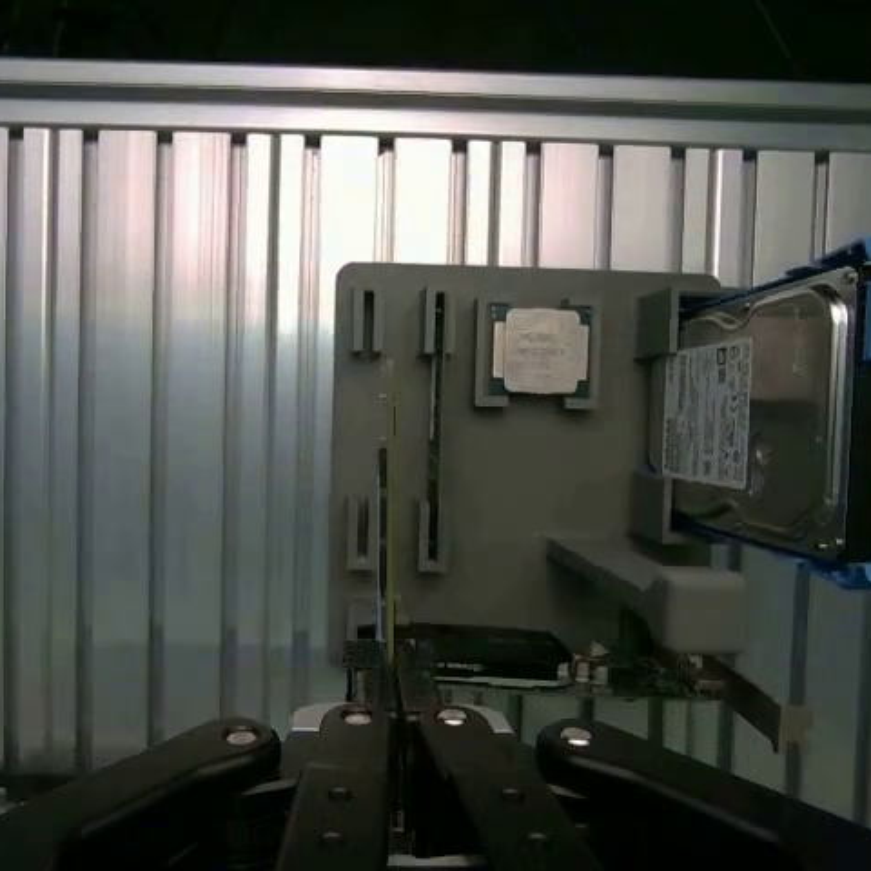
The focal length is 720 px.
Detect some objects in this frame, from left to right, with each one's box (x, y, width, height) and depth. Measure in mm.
gray plastic holder: [347, 495, 30, 78]; 372 mm
gray plastic holder: [350, 287, 35, 70]; 365 mm
gray plastic holder: [417, 499, 31, 76]; 361 mm
gray plastic holder: [421, 289, 34, 68]; 358 mm
gray plastic holder: [474, 298, 130, 114]; 369 mm
gray plastic holder: [548, 537, 198, 118]; 246 mm
gray plastic holder: [628, 287, 60, 257]; 354 mm
silver hard drive: [651, 269, 207, 288]; 282 mm

